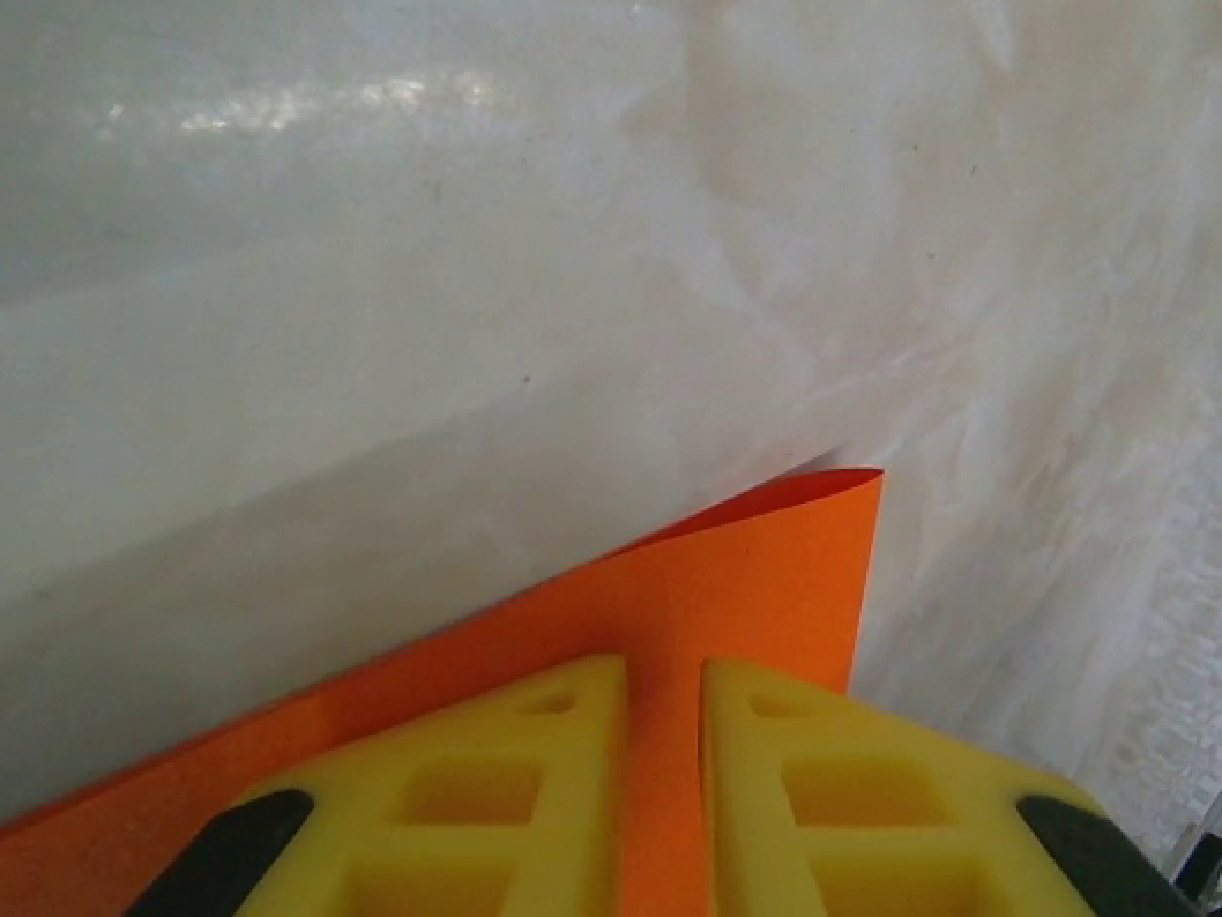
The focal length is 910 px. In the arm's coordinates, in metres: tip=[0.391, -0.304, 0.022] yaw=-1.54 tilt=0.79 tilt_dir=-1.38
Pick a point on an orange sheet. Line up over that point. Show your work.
Orange sheet: at (758, 576)
Where the gripper would land: (646, 691)
Offset right in the picture ≈ 0.017 m
Offset up in the picture ≈ 0.007 m
Picture right, in the arm's axes = (cos(yaw), sin(yaw)) = (cos(-1.54), sin(-1.54)) = (0.031, -1.000)
Picture up, in the arm's axes = (-sin(yaw), cos(yaw)) = (1.000, 0.031)
Move = offset right · picture right + offset up · picture up = 0.017 · (0.031, -1.000) + 0.007 · (1.000, 0.031) = (0.008, -0.017) m
Target = tip + move = (0.391, -0.304) + (0.008, -0.017) = (0.399, -0.321) m
Length of the move = √(0.008² + (-0.017)²) = 0.019 m
Lined up before moving (within 0.02 m)? 0.019 < 0.02, so yes
